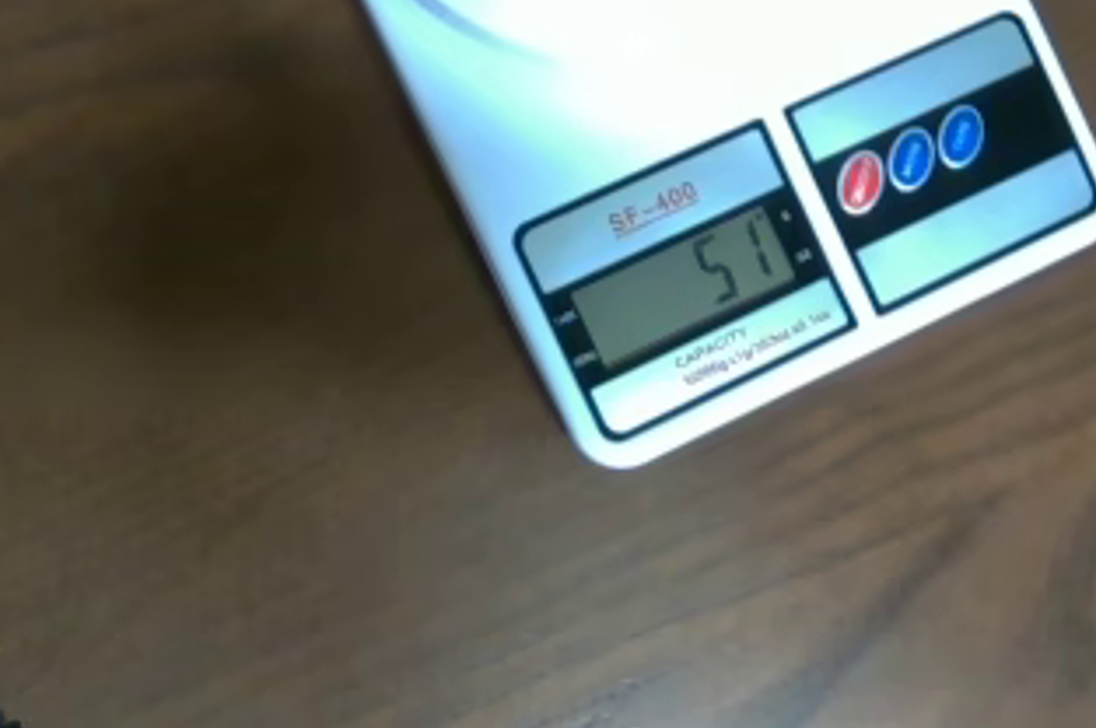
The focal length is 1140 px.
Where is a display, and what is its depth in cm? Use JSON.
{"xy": [723, 264], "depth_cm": 27.1}
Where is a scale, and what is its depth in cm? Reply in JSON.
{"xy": [768, 155], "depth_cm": 27.4}
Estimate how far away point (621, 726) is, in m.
0.270
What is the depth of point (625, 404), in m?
0.266
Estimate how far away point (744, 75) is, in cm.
27.5
